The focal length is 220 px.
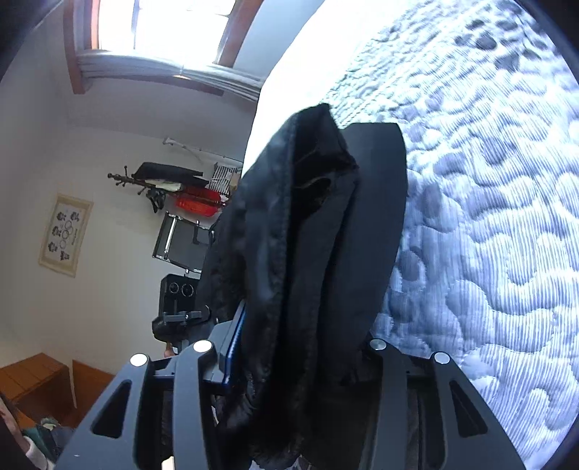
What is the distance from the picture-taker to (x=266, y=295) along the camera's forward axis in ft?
0.254

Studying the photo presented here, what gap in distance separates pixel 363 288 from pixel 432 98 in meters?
0.161

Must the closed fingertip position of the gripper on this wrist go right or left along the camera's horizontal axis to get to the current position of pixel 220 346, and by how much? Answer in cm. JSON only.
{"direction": "left", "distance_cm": 2.9}

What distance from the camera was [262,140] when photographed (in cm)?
74.5

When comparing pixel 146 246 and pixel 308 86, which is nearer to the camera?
pixel 308 86

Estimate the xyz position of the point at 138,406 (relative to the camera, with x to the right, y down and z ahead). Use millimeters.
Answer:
(-44, 47, 41)

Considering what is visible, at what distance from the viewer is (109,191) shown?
1890mm

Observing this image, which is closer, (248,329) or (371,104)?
(248,329)

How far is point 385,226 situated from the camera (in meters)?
0.090

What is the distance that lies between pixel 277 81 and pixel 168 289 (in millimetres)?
1008

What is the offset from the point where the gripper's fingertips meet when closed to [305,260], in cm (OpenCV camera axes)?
(0.5, -3.1, -4.4)

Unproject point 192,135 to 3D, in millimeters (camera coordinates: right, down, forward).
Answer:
(-1156, -1326, 2226)

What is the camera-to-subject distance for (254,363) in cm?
7.5

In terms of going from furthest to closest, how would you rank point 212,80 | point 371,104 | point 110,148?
point 110,148 > point 212,80 > point 371,104

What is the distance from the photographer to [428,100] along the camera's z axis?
121 mm

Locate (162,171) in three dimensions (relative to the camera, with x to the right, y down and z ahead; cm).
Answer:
(-123.2, -72.4, 181.2)

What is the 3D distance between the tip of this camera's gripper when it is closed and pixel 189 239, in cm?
204.2

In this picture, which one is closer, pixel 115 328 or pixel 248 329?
pixel 248 329

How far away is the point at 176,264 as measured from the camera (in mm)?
1658

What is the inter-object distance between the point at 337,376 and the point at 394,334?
62 millimetres

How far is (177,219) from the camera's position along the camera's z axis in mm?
1778

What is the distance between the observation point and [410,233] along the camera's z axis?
0.125 m

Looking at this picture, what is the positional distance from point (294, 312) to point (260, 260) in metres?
0.023

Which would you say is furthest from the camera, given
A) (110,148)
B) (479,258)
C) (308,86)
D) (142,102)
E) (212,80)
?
(110,148)

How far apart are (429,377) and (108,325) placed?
2751 mm

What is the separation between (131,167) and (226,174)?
3.995ft

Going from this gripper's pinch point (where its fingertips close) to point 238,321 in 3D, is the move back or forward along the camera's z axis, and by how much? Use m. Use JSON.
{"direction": "back", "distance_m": 0.035}
